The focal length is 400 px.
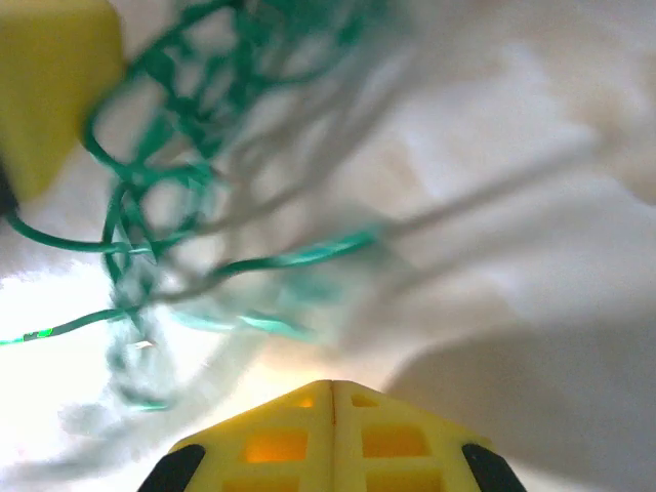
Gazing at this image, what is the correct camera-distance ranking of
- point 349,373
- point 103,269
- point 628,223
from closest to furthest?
point 628,223 → point 349,373 → point 103,269

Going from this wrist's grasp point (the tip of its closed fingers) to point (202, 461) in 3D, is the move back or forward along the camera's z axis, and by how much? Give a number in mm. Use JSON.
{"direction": "back", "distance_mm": 34}

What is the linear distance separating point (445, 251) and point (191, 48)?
79mm

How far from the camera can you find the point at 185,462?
0.059 m

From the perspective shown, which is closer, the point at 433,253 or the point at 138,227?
the point at 433,253

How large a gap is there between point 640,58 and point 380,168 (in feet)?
0.159

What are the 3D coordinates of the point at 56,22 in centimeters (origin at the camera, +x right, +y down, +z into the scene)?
(-4.3, -3.6, 6.3)

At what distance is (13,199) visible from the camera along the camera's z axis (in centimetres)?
6.9

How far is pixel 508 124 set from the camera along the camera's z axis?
0.252 ft

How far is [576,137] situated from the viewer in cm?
7.3

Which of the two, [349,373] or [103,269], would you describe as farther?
[103,269]

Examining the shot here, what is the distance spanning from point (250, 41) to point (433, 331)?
3.09 inches

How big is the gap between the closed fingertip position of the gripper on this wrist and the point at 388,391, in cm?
1.4

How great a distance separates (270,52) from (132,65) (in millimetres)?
42

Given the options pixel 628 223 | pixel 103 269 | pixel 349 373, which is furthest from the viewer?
pixel 103 269

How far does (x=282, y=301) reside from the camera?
0.331ft

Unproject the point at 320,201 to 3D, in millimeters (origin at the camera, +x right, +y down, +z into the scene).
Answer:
(-2, -11, 93)

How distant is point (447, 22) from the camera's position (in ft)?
0.256

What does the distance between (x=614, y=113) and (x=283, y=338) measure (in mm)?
84

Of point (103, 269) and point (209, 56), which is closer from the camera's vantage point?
point (209, 56)

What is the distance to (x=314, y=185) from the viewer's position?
0.093 meters

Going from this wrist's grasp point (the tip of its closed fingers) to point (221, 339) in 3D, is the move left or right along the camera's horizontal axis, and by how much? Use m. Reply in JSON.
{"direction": "left", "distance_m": 0.030}

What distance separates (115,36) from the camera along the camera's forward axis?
7.9 cm

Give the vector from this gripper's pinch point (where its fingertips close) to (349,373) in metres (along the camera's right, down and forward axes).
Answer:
(0.004, -0.006, 0.004)

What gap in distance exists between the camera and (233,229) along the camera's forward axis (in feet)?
0.338

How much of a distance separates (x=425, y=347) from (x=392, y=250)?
0.075 feet

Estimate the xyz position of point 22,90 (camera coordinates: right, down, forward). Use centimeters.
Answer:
(-4.5, -2.3, 5.8)
